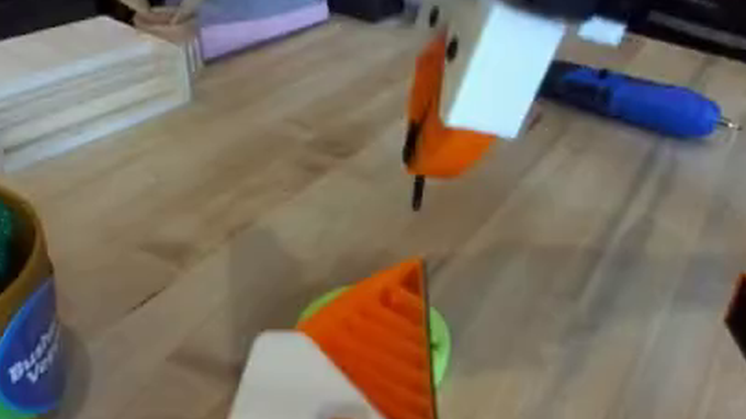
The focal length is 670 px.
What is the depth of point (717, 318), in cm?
44.8
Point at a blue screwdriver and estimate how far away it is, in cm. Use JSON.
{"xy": [669, 109], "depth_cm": 64.1}
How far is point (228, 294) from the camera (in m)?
0.42
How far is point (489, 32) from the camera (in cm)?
24.0
